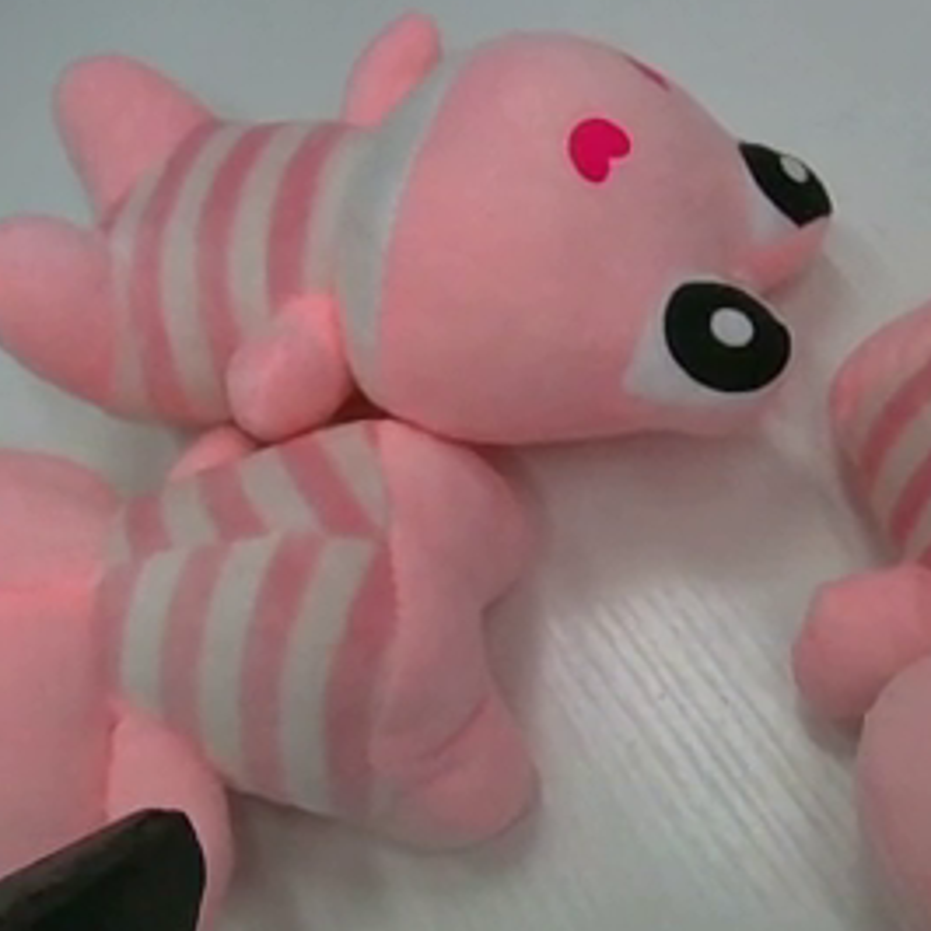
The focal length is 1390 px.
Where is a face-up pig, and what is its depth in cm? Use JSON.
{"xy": [530, 250], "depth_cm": 29.3}
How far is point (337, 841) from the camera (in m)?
0.339
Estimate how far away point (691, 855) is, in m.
0.328
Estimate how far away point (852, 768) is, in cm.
33.1
